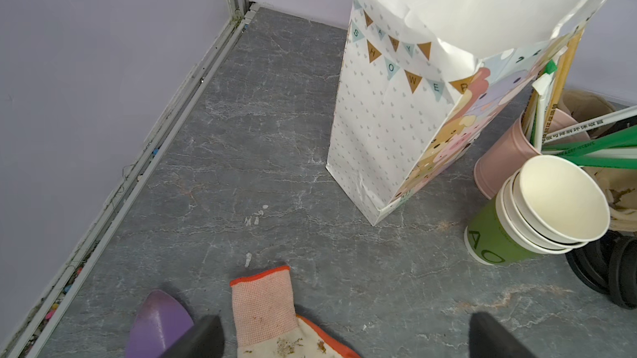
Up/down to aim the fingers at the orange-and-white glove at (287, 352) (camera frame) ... down
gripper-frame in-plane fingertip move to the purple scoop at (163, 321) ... left: 18.9 centimeters and down: 17.9 centimeters
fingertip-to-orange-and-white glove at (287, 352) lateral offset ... left: 5.4 centimeters
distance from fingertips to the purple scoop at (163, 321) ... 29.4 centimeters
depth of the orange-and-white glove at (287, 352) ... 29.3 centimeters
